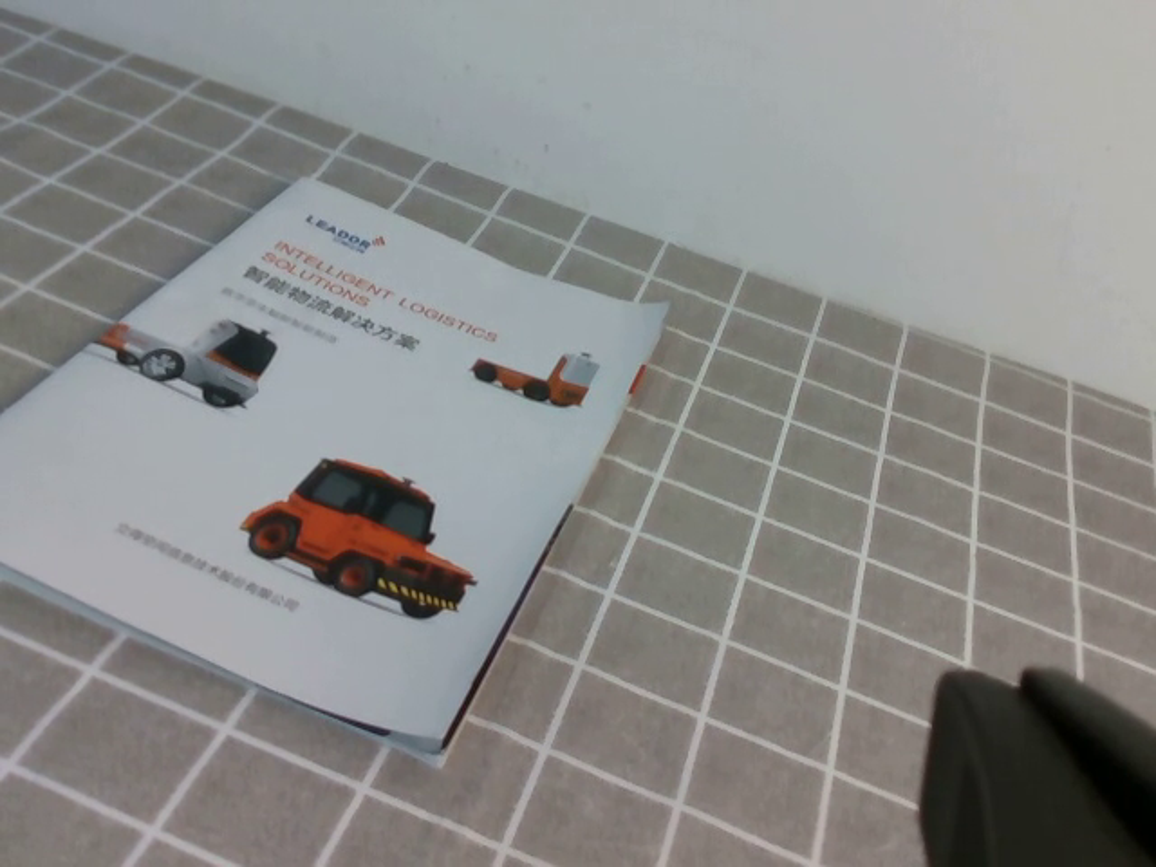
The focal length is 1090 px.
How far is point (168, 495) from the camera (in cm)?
41.3
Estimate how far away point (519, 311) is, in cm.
55.5
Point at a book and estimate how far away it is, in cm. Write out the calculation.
Pixel: (307, 470)
Edges: (95, 341), (554, 534)
Span in pixels = √((554 - 95)² + (534 - 341)²) = 498 px
Physical span ≈ 20.9 cm
Depth = focal length × physical span / span in pixels = 1090 × 20.9 / 498 = 45.7 cm
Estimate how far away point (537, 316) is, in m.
0.555
